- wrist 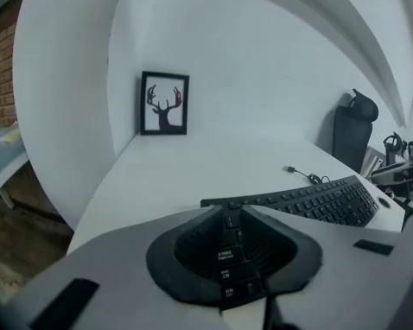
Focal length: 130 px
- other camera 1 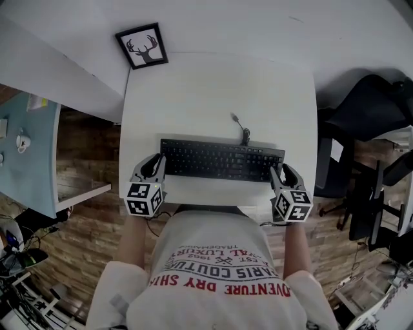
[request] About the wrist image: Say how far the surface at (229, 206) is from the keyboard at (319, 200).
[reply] 6.9in
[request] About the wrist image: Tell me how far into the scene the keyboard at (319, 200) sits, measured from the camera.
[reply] 7.5in
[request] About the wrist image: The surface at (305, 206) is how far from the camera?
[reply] 7.1in
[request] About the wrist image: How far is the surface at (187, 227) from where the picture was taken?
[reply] 3.3in
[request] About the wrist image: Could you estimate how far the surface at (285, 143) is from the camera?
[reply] 19.2in
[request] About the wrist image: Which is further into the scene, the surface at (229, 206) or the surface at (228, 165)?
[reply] the surface at (228, 165)
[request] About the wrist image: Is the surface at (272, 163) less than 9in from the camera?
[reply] no
